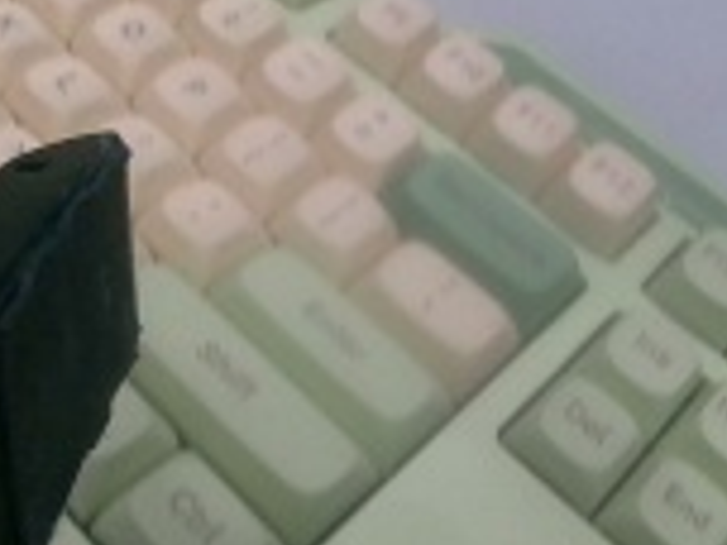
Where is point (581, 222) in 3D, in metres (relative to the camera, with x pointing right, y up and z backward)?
(0.041, 0.010, -0.197)

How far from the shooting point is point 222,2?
207mm

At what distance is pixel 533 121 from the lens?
0.202 meters

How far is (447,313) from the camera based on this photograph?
6.91 inches

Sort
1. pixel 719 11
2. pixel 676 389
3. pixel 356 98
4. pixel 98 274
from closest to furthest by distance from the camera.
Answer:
pixel 98 274 < pixel 676 389 < pixel 356 98 < pixel 719 11

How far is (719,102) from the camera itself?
0.294 m

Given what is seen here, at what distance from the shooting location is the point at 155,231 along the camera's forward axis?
0.577 ft

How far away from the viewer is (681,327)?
0.627 ft

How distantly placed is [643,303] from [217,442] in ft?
0.273

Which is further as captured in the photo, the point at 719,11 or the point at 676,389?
the point at 719,11

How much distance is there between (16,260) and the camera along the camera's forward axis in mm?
76

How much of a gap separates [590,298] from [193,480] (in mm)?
82

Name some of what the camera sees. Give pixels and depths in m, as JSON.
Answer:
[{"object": "keyboard", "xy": [88, 31], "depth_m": 0.199}]

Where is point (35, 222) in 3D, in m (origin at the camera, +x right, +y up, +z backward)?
(-0.025, 0.004, -0.080)

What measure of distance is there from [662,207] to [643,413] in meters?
0.052

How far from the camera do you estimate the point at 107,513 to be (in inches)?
5.78

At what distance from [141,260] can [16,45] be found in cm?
5.2

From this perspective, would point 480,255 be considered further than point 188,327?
Yes
